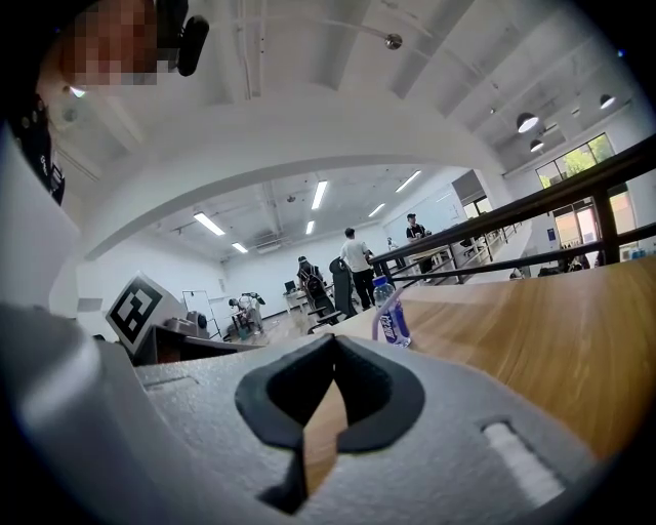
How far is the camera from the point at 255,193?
3.53m

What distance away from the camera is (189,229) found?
3176 mm

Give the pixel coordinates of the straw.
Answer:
(375,323)

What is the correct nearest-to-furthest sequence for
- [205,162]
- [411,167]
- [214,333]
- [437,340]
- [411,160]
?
[437,340] → [205,162] → [411,160] → [214,333] → [411,167]

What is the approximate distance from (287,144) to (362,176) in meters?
3.65

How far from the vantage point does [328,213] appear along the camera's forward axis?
5.56m

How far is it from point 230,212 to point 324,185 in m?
2.63

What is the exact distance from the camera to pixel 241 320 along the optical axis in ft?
15.20

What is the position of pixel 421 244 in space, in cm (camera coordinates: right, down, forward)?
(60.3, -9.9, 93.6)

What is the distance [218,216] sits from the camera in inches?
140.25

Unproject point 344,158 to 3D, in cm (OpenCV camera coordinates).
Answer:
(17.0, -117.4, 161.4)

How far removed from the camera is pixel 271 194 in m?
3.88

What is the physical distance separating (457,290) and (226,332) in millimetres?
6085

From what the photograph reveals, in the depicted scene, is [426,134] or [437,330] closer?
[437,330]

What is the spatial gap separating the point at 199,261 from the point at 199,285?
827 millimetres

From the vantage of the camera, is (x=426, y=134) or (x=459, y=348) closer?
(x=459, y=348)

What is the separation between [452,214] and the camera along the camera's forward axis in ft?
13.78

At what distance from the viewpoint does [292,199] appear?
3476mm
